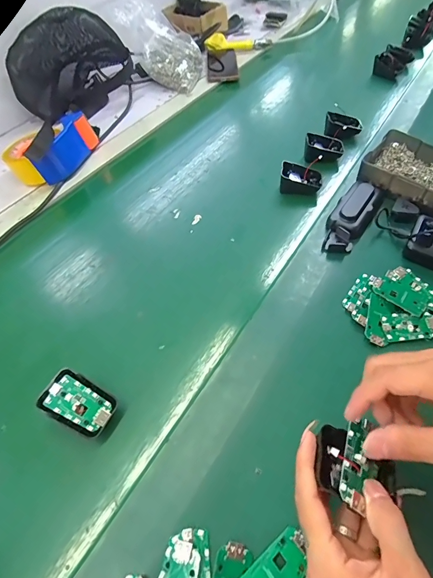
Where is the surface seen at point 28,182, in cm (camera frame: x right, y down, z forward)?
(-32.9, -19.0, 60.6)

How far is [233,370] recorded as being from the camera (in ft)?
1.238

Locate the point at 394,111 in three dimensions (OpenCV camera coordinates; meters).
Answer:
(0.378, -0.377, 0.649)

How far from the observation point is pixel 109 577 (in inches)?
11.83

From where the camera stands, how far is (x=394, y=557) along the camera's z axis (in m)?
0.216

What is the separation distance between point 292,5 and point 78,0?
656 mm

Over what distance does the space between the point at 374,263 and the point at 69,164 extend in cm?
55.0

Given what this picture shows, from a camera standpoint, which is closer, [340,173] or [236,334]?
[236,334]

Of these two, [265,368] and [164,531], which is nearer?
[164,531]

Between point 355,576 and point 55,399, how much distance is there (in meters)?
0.290

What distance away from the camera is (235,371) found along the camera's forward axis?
37.7 cm

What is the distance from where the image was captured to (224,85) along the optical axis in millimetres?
780

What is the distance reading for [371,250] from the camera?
0.455 meters

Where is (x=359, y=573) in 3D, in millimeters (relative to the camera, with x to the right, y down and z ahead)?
(89, 172, 219)

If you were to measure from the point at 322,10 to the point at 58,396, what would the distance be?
1226 mm

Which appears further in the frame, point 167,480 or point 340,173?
point 340,173

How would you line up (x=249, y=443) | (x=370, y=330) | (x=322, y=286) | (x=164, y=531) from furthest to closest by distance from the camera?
(x=322, y=286) > (x=370, y=330) > (x=249, y=443) > (x=164, y=531)

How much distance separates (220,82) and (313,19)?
53.9 centimetres

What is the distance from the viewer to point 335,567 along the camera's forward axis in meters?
0.219

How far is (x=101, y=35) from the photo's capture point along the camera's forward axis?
689 mm

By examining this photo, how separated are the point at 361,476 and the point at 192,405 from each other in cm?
17.0

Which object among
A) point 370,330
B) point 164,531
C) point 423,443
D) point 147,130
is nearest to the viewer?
point 423,443

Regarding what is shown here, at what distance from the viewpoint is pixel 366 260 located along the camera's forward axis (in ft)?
1.461
